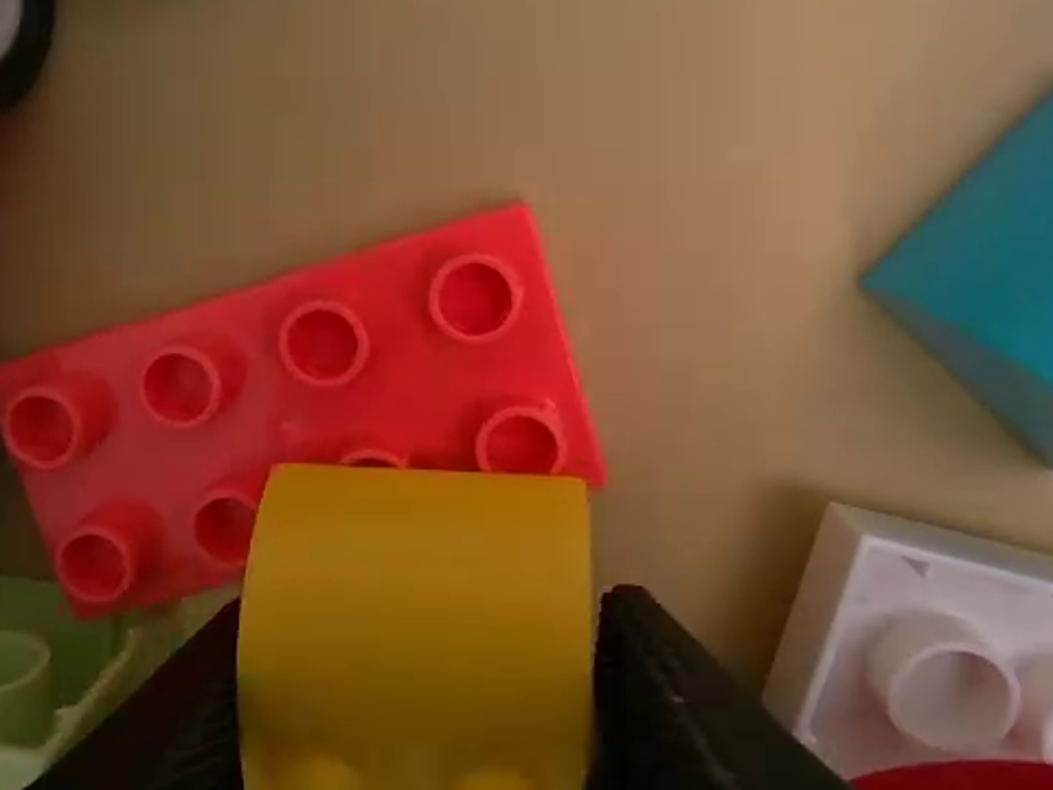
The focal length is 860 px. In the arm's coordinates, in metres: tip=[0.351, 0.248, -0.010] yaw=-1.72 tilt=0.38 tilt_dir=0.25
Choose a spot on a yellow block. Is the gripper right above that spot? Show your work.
Yellow block: pixel (417, 619)
Where the gripper would land: (437, 641)
Error right in the image ≈ 0.000 m
Error up in the image ≈ 0.010 m
Image right, in the arm's axes = (cos(yaw), sin(yaw)) = (cos(-1.72), sin(-1.72)) = (-0.149, -0.989)
Image up, in the arm's axes = (-sin(yaw), cos(yaw)) = (0.989, -0.149)
Move = error right · image right + error up · image up = 0.000 · (-0.149, -0.989) + 0.010 · (0.989, -0.149) = (0.010, -0.001) m
Goal = tip + move = (0.351, 0.248) + (0.010, -0.001) = (0.361, 0.247) m
Length of the move = √(0.010² + (-0.001)²) = 0.010 m
Lined up (within 0.02 m)? 0.010 < 0.02, so yes
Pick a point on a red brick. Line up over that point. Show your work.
Red brick: pixel (321, 341)
Where the gripper would land: (437, 641)
Error right in the image ≈ -0.012 m
Error up in the image ≈ 0.034 m
Image right, in the arm's axes = (cos(yaw), sin(yaw)) = (cos(-1.72), sin(-1.72)) = (-0.149, -0.989)
Image up, in the arm's axes = (-sin(yaw), cos(yaw)) = (0.989, -0.149)
Move = error right · image right + error up · image up = -0.012 · (-0.149, -0.989) + 0.034 · (0.989, -0.149) = (0.035, 0.007) m
Goal = tip + move = (0.351, 0.248) + (0.035, 0.007) = (0.386, 0.255) m
Length of the move = √(0.035² + 0.007²) = 0.036 m
Lined up already (within 0.02 m)? 0.036 ≥ 0.02, so no
